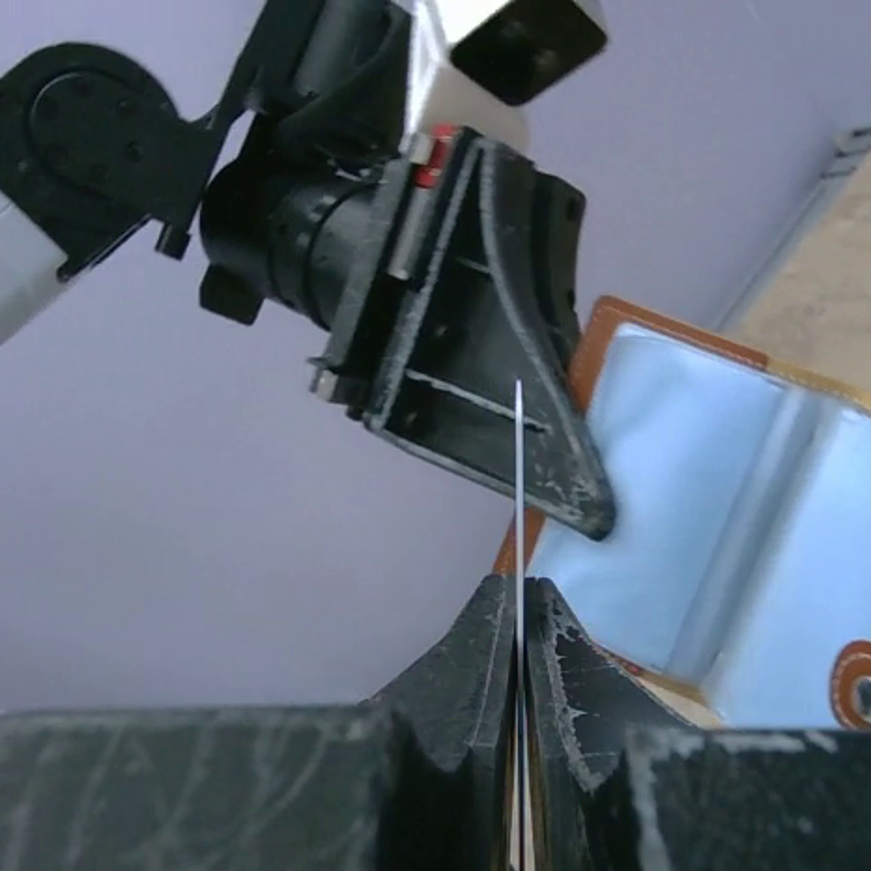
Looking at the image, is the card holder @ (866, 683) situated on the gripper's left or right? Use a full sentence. The card holder @ (866, 683) is positioned to the gripper's right.
